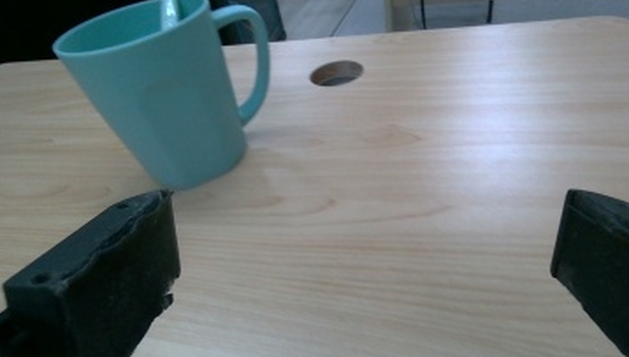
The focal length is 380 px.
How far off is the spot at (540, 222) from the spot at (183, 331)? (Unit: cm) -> 17.9 cm
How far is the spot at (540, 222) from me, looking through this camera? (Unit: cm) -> 18.3 cm
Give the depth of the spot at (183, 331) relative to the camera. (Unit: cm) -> 17.9 cm
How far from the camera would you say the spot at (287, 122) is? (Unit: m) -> 0.300 m
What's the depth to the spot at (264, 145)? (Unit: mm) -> 283 mm
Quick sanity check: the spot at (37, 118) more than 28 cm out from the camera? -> yes
